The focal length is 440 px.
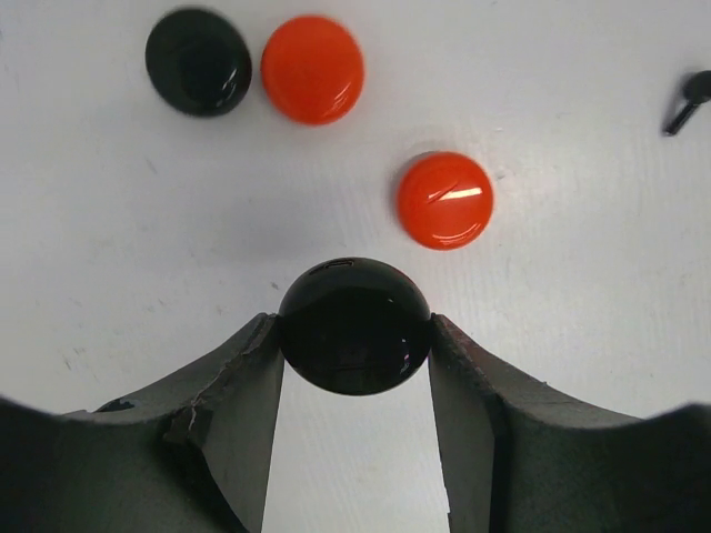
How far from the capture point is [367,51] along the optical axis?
0.216 meters

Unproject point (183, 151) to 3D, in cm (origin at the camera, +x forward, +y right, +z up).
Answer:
(22.6, -9.0, 6.2)

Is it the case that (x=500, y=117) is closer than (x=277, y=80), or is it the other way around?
(x=277, y=80)

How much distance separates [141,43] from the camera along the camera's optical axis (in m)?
0.215

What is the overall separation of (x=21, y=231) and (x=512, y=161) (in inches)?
10.54

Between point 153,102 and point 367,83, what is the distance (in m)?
0.109

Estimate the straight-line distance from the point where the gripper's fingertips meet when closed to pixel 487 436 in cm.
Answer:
7.6

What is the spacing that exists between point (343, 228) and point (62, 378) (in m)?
0.189

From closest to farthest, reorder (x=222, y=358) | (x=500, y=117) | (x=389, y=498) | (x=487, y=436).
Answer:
(x=487, y=436), (x=222, y=358), (x=500, y=117), (x=389, y=498)

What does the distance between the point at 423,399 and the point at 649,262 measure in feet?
0.486

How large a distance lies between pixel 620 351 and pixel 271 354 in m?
0.220

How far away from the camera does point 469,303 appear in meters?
0.245

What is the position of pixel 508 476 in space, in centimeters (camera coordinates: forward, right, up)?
(6.7, 2.4, -3.2)

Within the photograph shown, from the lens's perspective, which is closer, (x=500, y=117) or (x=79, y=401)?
(x=500, y=117)

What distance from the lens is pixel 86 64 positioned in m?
0.217

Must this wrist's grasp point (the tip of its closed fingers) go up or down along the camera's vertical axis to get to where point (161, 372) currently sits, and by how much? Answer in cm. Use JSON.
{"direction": "down", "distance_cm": 4.2}

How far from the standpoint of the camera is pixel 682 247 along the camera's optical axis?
9.36 inches

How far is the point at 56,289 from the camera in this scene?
0.797ft

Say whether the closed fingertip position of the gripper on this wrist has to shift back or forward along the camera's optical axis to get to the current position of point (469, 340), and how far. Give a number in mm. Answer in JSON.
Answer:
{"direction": "back", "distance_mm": 34}

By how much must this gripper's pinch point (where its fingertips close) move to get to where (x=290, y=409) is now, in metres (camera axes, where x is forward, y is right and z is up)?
(0.110, -0.039, -0.065)

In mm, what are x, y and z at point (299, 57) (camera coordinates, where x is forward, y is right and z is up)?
(199, -26, 98)

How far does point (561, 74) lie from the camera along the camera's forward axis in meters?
0.218

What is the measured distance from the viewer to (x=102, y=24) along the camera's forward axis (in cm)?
21.3

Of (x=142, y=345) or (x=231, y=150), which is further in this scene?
(x=142, y=345)

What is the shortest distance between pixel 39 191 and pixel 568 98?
0.282 m

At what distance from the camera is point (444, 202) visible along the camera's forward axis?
214 millimetres

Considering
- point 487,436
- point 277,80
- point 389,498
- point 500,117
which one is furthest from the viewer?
point 389,498
